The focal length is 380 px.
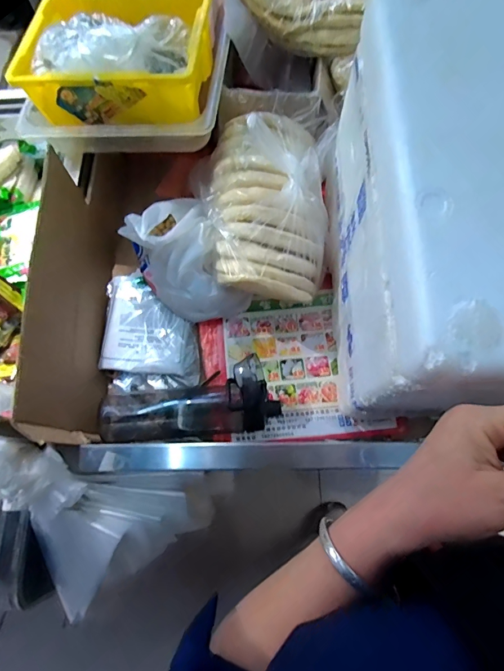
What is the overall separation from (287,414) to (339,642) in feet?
1.221

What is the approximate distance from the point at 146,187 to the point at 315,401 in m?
0.542

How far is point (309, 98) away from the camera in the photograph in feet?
2.115

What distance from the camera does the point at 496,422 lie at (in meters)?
0.242

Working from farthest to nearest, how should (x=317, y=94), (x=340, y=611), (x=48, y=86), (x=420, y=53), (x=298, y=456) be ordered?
(x=317, y=94), (x=48, y=86), (x=298, y=456), (x=420, y=53), (x=340, y=611)

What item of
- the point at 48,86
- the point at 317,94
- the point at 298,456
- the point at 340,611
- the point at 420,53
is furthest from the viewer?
the point at 317,94

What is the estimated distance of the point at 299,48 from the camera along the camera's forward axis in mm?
663

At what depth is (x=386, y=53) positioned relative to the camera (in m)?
0.366

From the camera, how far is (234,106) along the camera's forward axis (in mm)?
646

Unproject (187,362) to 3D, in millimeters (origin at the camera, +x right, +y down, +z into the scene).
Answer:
(-107, 45, 628)

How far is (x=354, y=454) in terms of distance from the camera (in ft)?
1.538

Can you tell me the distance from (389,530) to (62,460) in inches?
14.95

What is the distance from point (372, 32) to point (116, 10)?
1.436 ft

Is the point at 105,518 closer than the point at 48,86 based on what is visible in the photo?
Yes

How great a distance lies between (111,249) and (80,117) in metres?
0.217

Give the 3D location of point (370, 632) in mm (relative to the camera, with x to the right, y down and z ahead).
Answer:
(74, 187, 244)

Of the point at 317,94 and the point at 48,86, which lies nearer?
the point at 48,86

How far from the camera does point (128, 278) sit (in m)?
0.674

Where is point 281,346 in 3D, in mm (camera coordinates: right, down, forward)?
(50, 19, 636)

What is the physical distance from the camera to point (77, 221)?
586 mm

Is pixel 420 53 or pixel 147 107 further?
pixel 147 107

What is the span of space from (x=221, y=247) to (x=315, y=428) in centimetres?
31.8

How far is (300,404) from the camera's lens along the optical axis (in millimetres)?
610
